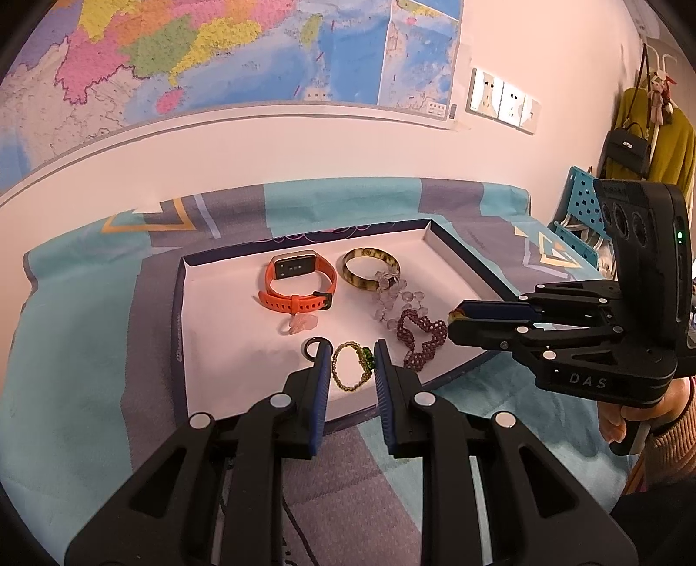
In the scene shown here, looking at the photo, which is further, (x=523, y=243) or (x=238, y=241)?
(x=523, y=243)

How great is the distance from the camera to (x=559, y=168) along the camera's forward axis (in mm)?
577

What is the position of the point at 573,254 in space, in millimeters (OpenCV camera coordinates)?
(448, -54, 397)

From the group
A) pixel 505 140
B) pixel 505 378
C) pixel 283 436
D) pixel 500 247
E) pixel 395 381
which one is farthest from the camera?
pixel 505 140

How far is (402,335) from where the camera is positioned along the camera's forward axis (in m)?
0.22

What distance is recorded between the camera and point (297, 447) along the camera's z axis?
0.07m

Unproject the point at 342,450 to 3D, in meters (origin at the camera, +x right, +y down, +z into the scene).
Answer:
(-0.005, 0.108, 0.146)

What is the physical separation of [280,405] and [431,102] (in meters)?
0.44

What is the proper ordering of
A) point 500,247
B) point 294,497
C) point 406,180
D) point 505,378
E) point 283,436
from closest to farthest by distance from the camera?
point 283,436 → point 294,497 → point 505,378 → point 500,247 → point 406,180

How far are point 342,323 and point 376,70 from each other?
33.1 centimetres

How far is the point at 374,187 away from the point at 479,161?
253 mm

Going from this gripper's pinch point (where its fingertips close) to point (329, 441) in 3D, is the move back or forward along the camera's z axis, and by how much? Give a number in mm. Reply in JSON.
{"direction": "forward", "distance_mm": 19}

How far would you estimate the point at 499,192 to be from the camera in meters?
0.50

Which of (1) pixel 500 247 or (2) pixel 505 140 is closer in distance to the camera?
(1) pixel 500 247

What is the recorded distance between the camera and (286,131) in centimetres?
30.0

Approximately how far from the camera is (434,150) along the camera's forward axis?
1.323 feet

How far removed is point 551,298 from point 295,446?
17.5cm

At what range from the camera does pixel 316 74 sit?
0.861 ft

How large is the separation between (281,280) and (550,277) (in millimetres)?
371

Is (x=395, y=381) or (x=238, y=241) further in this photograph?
(x=238, y=241)

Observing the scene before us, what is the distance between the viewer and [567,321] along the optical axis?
0.14 metres

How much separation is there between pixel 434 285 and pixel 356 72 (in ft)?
0.96

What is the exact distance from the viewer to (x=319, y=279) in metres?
0.26

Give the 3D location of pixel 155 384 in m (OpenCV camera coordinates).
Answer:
(-0.148, 0.078, 0.152)

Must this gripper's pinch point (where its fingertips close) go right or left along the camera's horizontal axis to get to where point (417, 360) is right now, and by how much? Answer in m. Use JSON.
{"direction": "right", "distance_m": 0.053}

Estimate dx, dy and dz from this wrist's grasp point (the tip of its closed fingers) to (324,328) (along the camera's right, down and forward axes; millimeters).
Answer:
(-21, 5, 87)

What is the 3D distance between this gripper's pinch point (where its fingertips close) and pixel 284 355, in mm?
83
